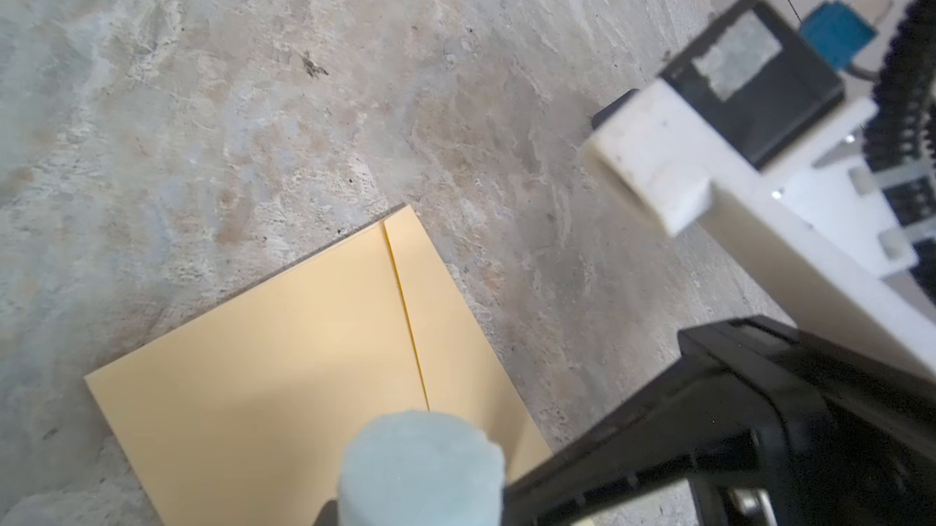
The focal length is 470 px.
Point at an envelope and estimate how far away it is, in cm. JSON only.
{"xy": [236, 406], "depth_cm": 12.2}
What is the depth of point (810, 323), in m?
0.12
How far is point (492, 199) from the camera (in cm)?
20.4
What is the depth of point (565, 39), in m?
0.29
